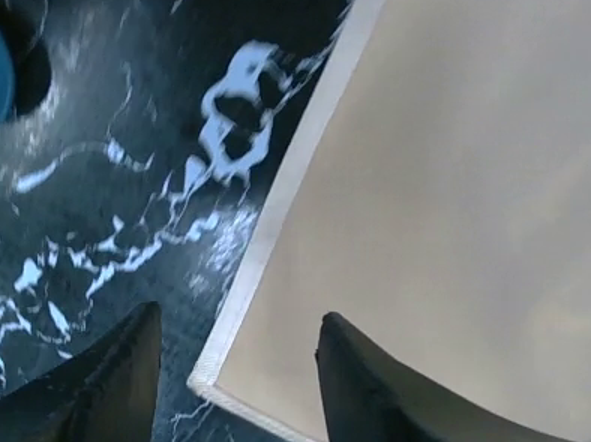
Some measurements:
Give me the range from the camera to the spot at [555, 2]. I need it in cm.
About 17.2 cm
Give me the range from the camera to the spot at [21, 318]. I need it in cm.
About 21.4 cm
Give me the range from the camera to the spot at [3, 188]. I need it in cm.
About 19.5 cm
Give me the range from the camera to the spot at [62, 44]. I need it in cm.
About 17.8 cm
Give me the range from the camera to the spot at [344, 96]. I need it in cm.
About 18.2 cm
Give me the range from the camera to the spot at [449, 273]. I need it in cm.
About 20.2 cm
